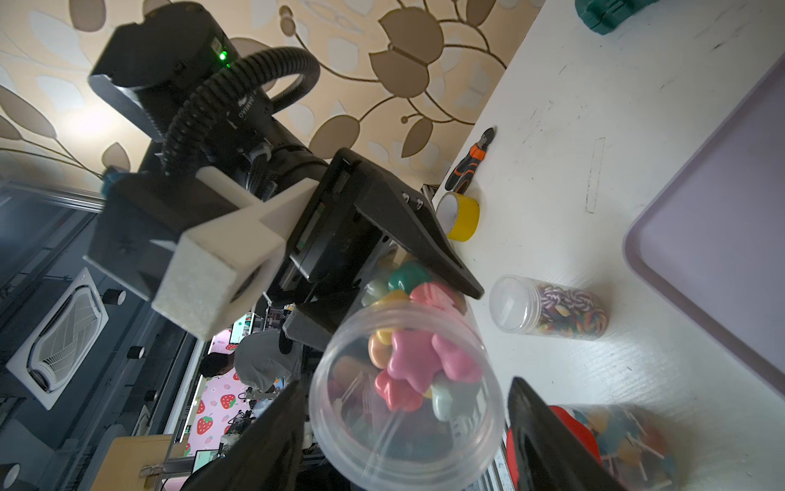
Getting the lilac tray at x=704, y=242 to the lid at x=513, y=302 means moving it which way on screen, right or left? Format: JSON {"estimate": "left"}
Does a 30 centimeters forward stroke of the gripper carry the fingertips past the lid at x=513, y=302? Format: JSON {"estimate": true}
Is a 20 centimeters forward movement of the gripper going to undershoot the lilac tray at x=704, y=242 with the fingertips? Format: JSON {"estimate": false}
